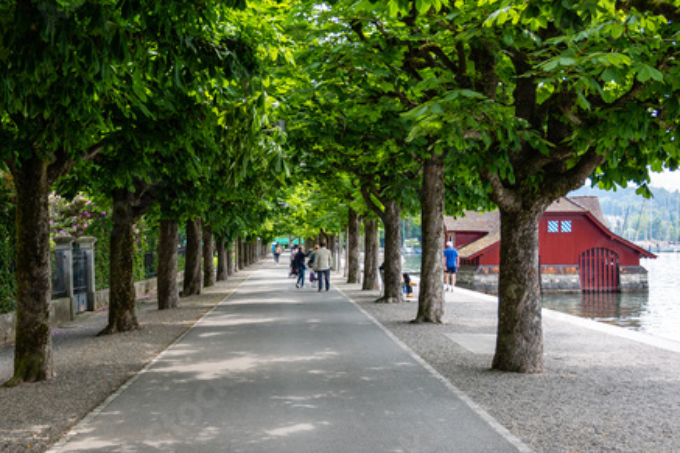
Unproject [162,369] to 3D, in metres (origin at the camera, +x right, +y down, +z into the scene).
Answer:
(-2.76, 2.22, 13.00)

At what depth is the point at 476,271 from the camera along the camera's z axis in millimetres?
58004

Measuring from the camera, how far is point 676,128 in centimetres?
1157

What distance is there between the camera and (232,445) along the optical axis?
25.5ft

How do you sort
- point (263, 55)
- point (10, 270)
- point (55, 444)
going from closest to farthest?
1. point (55, 444)
2. point (263, 55)
3. point (10, 270)

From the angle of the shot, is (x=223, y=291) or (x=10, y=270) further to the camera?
(x=223, y=291)

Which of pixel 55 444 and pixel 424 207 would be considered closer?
pixel 55 444

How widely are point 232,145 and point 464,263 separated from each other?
169ft

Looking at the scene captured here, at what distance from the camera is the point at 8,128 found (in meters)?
10.8

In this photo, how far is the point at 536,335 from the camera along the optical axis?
43.4 ft

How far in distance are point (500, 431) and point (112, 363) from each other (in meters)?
7.22

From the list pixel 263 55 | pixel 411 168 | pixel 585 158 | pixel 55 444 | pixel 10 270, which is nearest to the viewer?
pixel 55 444

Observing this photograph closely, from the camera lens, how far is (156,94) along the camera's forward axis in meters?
10.1

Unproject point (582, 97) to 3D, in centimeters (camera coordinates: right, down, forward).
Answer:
(234, -126, 894)

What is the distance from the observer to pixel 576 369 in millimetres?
13736

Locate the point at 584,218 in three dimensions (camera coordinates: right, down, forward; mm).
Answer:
(16298, -465, 61636)

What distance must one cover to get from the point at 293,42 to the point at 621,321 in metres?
20.8

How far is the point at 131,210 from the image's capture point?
19.4 metres

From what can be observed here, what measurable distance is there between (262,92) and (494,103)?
2.69 metres

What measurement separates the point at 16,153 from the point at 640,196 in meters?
8.61

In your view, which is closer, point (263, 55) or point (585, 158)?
point (263, 55)

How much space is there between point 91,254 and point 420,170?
33.9ft

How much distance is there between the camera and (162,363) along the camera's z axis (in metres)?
13.7
